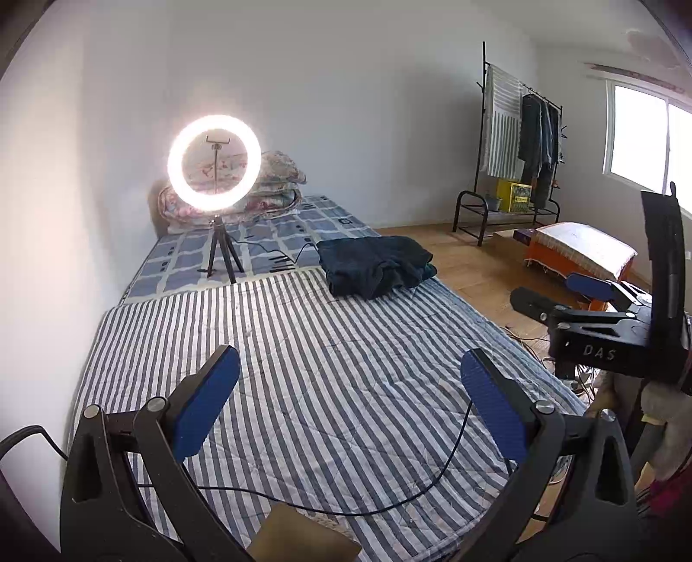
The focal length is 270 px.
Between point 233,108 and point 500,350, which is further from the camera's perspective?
point 233,108

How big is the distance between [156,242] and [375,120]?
1.635 metres

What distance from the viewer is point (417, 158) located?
6.470ft

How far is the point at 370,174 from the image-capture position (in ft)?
6.212

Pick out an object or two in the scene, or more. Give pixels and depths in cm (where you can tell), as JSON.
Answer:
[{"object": "dark navy garment", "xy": [375, 266], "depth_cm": 71.8}, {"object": "black cable", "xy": [393, 506]}, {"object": "orange box", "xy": [580, 255]}, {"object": "striped bed cover", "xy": [303, 346], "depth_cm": 54.4}, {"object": "small tripod", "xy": [215, 173]}, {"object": "clothes rack", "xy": [519, 143], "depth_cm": 191.4}]

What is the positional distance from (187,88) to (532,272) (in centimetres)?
268.2

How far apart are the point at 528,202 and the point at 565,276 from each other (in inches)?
47.57

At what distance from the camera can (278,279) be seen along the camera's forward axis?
2.542ft

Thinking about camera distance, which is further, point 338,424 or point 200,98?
point 200,98

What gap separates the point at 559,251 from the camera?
139.5 cm

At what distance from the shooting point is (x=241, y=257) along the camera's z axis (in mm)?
905

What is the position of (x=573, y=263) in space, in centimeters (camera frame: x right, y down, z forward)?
(152.1, -7.6, 130.5)

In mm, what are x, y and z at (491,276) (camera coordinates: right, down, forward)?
(959, 6, 1587)

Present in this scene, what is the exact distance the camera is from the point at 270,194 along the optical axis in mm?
1221

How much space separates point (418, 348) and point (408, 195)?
1.808 meters

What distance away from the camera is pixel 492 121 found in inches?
67.04

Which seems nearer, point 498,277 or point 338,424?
point 338,424

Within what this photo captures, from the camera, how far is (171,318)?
0.578 metres
